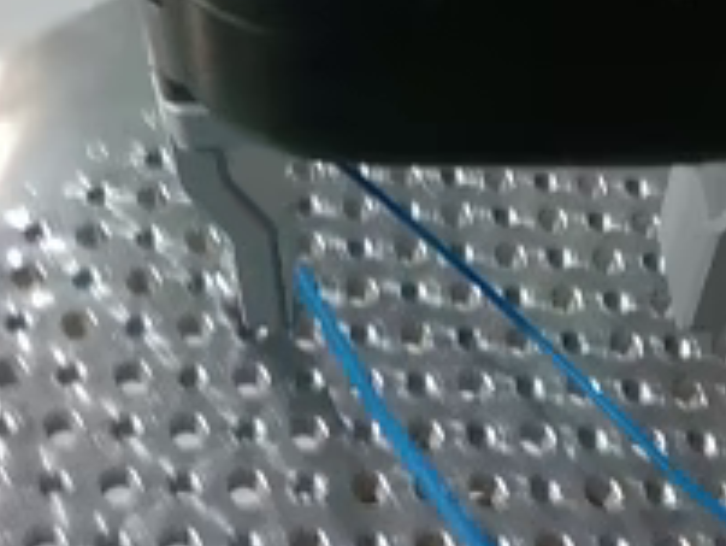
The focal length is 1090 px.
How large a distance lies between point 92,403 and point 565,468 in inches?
4.50

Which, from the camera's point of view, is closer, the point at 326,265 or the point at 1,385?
the point at 1,385

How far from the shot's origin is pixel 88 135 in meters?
0.31

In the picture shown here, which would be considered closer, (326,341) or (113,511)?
(113,511)

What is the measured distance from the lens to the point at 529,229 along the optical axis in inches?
12.25

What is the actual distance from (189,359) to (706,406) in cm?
13.2

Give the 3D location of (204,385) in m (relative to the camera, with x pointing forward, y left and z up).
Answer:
(0.271, 0.039, -0.027)

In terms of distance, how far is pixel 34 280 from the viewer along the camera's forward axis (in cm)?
28.2

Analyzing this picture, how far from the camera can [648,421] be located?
277 millimetres

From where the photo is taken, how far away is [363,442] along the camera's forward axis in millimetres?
267

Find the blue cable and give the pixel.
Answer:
(424, 471)

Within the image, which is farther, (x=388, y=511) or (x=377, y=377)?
(x=377, y=377)

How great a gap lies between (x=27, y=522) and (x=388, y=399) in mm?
87

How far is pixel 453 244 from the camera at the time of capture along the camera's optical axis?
30.4 centimetres

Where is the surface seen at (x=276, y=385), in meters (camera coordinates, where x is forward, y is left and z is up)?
(0.271, 0.021, -0.027)

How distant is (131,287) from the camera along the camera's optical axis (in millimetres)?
286

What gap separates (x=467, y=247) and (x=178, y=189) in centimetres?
8.2

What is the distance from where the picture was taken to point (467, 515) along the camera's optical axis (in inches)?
10.07
